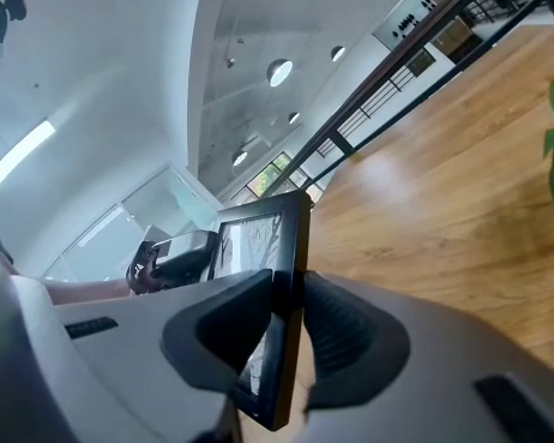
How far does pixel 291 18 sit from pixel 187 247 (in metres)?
4.606

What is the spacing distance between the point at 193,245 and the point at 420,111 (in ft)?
2.458

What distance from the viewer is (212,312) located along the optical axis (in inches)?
2.87

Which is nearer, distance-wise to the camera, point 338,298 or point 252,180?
point 338,298

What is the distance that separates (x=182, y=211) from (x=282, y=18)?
4.128m

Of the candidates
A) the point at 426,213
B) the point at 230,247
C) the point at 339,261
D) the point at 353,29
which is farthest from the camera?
the point at 353,29

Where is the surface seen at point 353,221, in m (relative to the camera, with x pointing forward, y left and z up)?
(0.408, -0.178, -0.004)

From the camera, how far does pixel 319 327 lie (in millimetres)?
98

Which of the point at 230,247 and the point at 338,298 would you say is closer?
the point at 338,298

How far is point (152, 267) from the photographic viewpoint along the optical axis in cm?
20.5

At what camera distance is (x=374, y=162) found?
526 mm

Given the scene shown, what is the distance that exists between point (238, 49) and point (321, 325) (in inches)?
153.98

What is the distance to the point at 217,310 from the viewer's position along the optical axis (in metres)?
0.076

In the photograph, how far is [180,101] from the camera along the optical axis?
4.802 ft

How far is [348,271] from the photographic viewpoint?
30.8 centimetres

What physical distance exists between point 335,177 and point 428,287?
709 mm

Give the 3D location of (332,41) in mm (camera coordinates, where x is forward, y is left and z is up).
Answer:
(3269, -1492, 4799)

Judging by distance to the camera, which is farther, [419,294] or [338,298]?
[419,294]

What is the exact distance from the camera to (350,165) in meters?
0.742

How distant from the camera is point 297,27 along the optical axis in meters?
2.553

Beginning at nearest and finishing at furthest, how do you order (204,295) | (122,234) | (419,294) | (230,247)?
(204,295) → (230,247) → (419,294) → (122,234)

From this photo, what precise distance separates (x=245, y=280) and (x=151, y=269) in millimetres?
171

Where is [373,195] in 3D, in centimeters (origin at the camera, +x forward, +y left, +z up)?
(40.6, -23.6, 5.8)
